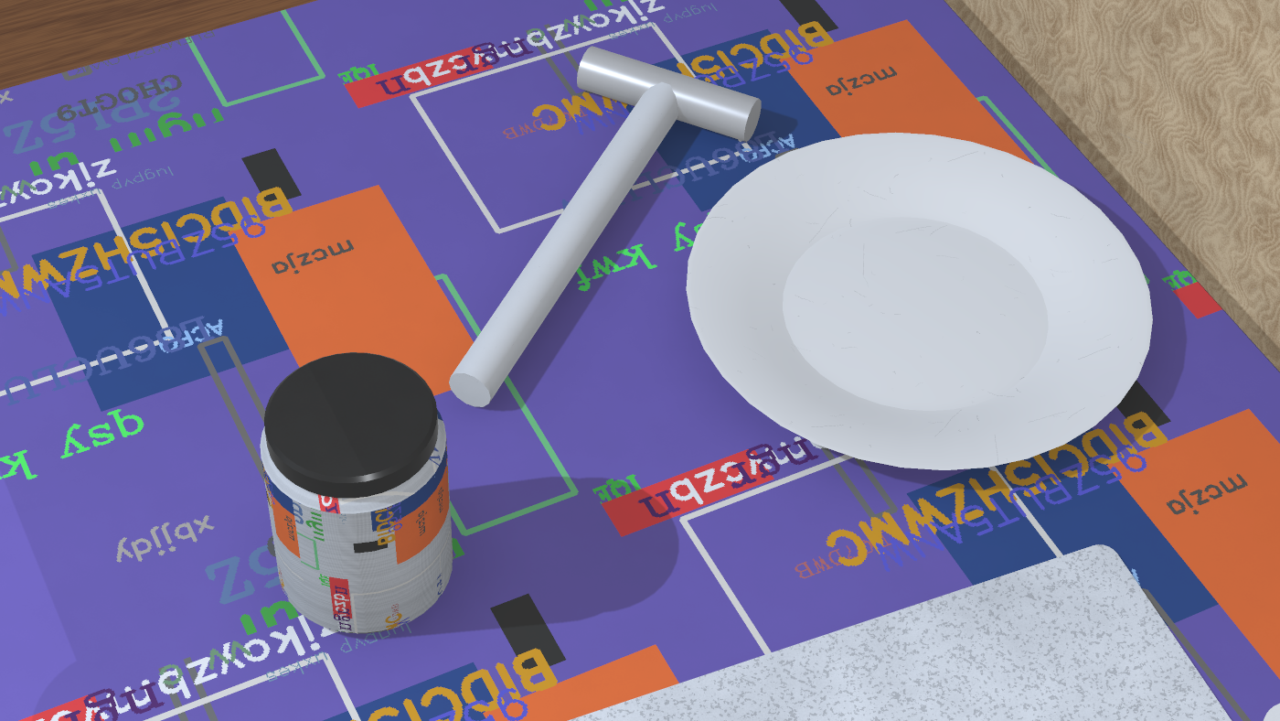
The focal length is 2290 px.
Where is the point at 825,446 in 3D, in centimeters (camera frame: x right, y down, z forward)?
(9.6, 4.4, 119.4)

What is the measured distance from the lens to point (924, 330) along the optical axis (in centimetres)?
127.3

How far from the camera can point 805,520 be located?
118.7 centimetres

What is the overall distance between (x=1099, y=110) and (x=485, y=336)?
427mm

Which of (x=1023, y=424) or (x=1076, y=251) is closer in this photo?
(x=1023, y=424)

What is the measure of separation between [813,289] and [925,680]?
264mm

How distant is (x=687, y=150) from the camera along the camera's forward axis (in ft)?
4.50

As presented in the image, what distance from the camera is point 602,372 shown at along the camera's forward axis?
1.25m

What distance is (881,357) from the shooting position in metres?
1.26

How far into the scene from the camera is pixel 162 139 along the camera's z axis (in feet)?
4.48

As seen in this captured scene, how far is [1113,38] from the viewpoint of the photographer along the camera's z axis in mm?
1368

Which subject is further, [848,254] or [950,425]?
[848,254]

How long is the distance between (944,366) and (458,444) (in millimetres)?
269

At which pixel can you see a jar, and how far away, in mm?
[357, 492], 1049 mm

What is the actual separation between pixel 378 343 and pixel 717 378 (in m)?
0.19

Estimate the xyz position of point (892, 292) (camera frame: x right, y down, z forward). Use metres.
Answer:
(0.142, -0.038, 1.292)

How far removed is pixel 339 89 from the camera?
4.595 feet
